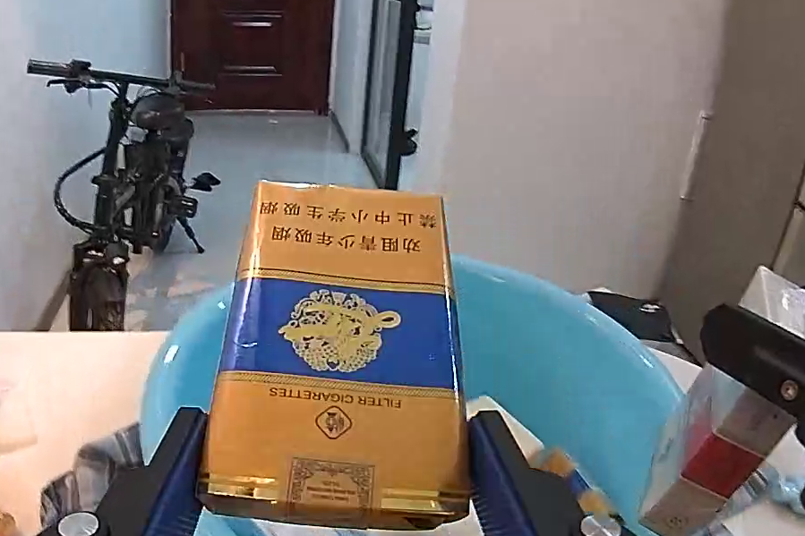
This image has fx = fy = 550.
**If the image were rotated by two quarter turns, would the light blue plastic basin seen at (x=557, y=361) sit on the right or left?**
left

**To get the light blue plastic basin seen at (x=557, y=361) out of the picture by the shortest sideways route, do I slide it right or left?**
right

